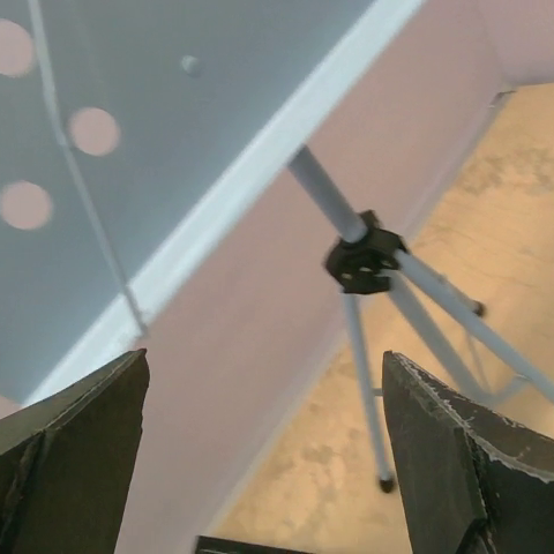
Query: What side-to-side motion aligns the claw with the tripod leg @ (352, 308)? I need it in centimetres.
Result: right 6
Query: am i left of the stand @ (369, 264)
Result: yes
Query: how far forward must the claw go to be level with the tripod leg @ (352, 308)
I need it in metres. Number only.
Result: 0.16
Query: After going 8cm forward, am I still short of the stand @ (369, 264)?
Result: yes
